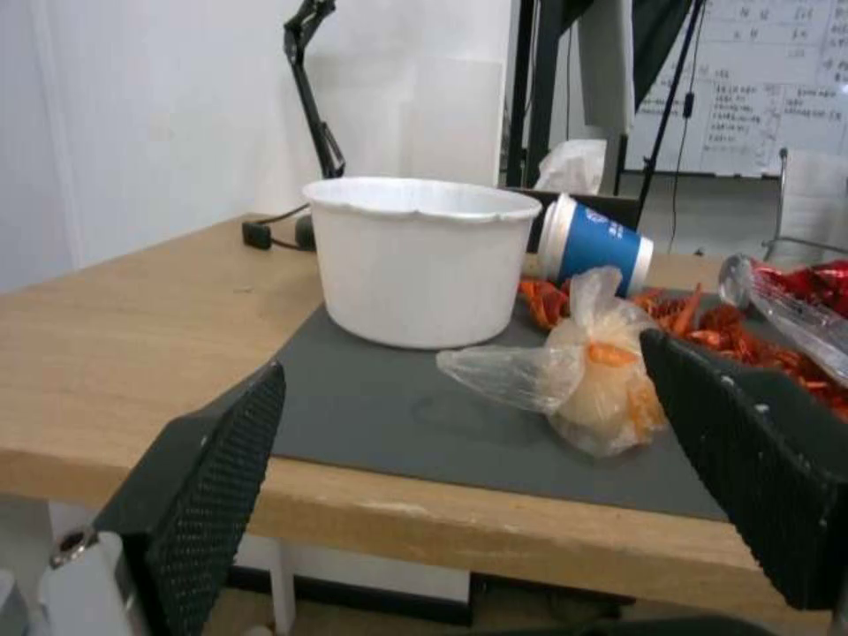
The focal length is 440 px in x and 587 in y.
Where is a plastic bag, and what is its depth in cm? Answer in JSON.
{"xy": [587, 381], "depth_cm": 25.3}
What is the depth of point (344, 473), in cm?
24.0
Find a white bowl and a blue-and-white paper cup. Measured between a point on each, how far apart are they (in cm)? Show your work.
White bowl: pixel (420, 257), depth ≈ 33.5 cm
Blue-and-white paper cup: pixel (581, 239), depth ≈ 50.9 cm
Offset across the image ≈ 19.2 cm
Depth offset = 50.9 − 33.5 = 17.4 cm
Distance = √(offset across the image² + depth offset²) = √(19.2² + 17.4²) = 25.9 cm
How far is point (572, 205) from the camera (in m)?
0.523
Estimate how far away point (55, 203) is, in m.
0.898
